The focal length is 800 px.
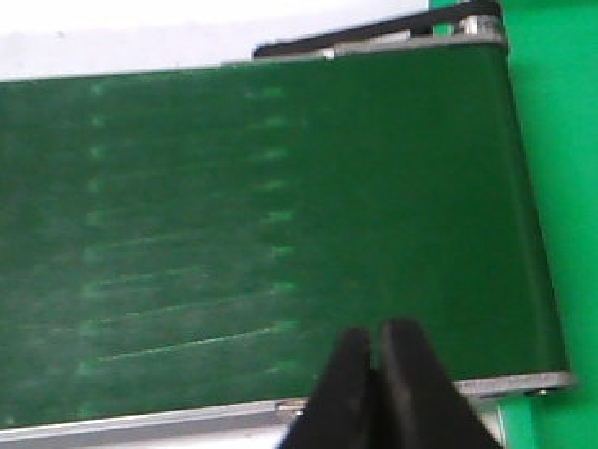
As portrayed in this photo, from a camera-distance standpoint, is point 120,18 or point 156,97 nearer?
point 156,97

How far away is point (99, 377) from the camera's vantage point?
1.024 feet

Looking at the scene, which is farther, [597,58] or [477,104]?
[597,58]

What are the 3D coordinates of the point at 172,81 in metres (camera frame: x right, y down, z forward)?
(-0.055, -0.062, 0.353)

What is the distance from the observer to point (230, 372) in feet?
1.02

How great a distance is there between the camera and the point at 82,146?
1.131ft

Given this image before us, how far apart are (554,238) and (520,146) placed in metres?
0.07

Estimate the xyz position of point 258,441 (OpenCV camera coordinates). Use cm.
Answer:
(-1.8, 9.6, 37.1)

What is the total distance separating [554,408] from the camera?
362mm

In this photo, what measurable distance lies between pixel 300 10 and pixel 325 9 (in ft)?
0.04

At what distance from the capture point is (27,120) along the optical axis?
0.35 metres

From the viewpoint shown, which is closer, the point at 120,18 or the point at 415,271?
the point at 415,271

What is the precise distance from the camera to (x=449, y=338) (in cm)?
30.9

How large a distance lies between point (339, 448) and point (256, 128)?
0.27 m

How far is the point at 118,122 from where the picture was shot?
0.35m

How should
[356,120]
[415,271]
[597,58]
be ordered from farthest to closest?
[597,58], [356,120], [415,271]

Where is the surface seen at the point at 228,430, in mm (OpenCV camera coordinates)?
(-31, 91, 373)

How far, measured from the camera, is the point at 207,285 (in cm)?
32.2

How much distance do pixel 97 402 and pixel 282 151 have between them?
12.0cm

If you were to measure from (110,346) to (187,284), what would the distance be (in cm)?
3.6

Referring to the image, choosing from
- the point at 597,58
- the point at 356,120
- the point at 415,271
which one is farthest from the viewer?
the point at 597,58

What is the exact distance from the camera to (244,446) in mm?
371
